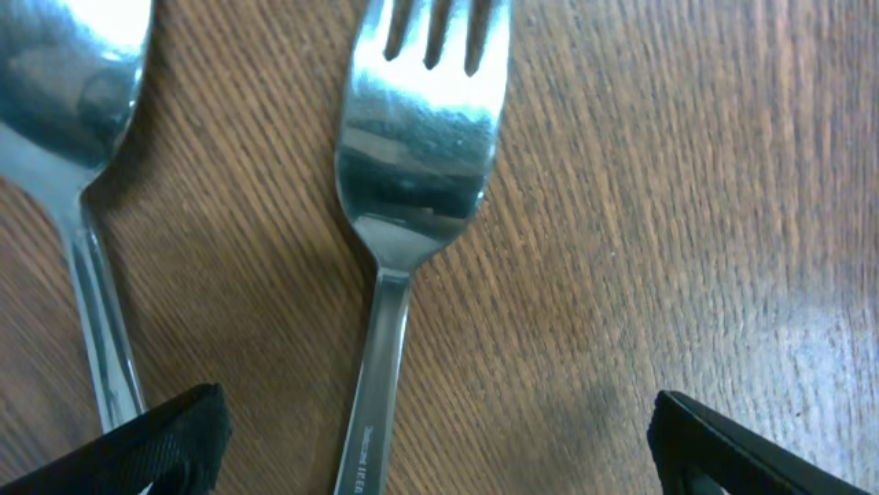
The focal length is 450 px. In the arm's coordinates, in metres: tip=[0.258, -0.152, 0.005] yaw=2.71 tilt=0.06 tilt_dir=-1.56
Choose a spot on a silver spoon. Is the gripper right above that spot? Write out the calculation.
Silver spoon: at (72, 40)
Where the gripper would land: (436, 365)
Gap right in the image: about -0.063 m
Gap up in the image: about 0.072 m
Image right, in the arm's axes = (cos(yaw), sin(yaw)) = (cos(2.71), sin(2.71)) = (-0.908, 0.418)
Image up, in the arm's axes = (-sin(yaw), cos(yaw)) = (-0.418, -0.908)
Move = gap right * image right + gap up * image up = -0.063 * (-0.908, 0.418) + 0.072 * (-0.418, -0.908) = (0.027, -0.092) m
New position = tip + move = (0.258, -0.152) + (0.027, -0.092) = (0.285, -0.244) m
Distance to move = sqrt(0.027^2 + (-0.092)^2) = 0.096 m
Lined up (within 0.02 m)? 0.096 >= 0.02, so no
